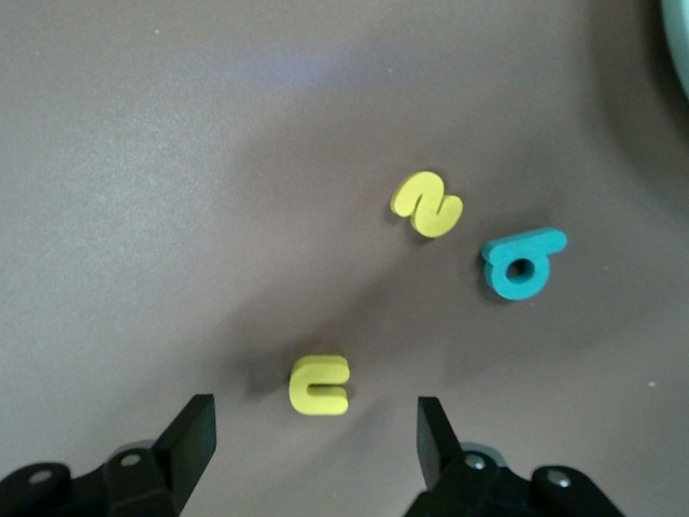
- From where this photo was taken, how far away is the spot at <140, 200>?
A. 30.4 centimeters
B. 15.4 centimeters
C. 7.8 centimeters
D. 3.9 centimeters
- B
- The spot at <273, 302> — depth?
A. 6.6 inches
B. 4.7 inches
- A
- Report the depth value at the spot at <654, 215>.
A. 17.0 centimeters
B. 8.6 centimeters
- A
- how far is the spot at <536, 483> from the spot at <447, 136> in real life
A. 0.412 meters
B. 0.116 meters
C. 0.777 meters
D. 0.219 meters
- B
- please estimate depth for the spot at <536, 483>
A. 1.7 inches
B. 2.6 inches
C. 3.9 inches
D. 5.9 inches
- C
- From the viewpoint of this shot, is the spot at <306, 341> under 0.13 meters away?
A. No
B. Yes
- A
